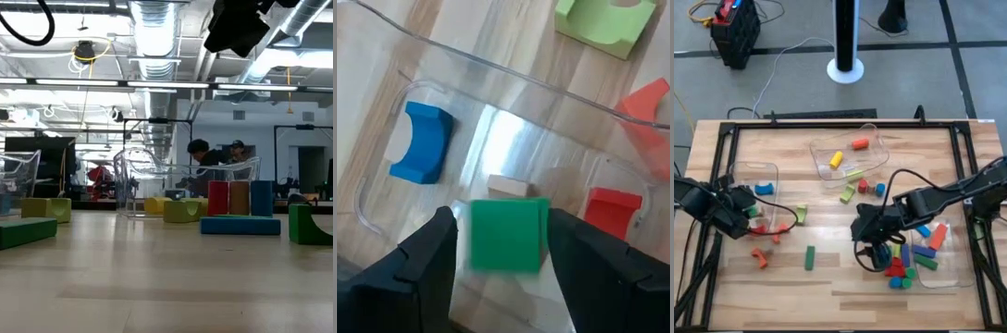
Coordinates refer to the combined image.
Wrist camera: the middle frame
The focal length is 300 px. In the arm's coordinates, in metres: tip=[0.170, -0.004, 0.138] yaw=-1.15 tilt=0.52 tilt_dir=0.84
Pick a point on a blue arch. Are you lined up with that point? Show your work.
Blue arch: at (421, 140)
Going straight down, the gripper lands at: (526, 215)
Offset right in the image ≈ -0.081 m
Offset up in the image ≈ 0.061 m
Image right, in the arm's axes = (cos(yaw), sin(yaw)) = (cos(-1.15), sin(-1.15)) = (0.408, -0.913)
Image up, in the arm's axes = (-sin(yaw), cos(yaw)) = (0.913, 0.408)
Move = offset right * image right + offset up * image up = -0.081 * (0.408, -0.913) + 0.061 * (0.913, 0.408) = (0.023, 0.099) m
New position = tip + move = (0.170, -0.004) + (0.023, 0.099) = (0.193, 0.095) m
Distance to move = sqrt(0.023^2 + 0.099^2) = 0.102 m
Lined up (within 0.02 m)? 0.102 >= 0.02, so no
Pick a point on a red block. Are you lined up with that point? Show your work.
Red block: at (612, 210)
Going straight down, the gripper lands at: (526, 215)
Offset right in the image ≈ 0.059 m
Offset up in the image ≈ 0.003 m
Image right, in the arm's axes = (cos(yaw), sin(yaw)) = (cos(-1.15), sin(-1.15)) = (0.408, -0.913)
Image up, in the arm's axes = (-sin(yaw), cos(yaw)) = (0.913, 0.408)
Move = offset right * image right + offset up * image up = 0.059 * (0.408, -0.913) + 0.003 * (0.913, 0.408) = (0.027, -0.053) m
New position = tip + move = (0.170, -0.004) + (0.027, -0.053) = (0.197, -0.057) m
Distance to move = sqrt(0.027^2 + (-0.053)^2) = 0.059 m
Lined up (within 0.02 m)? 0.059 >= 0.02, so no
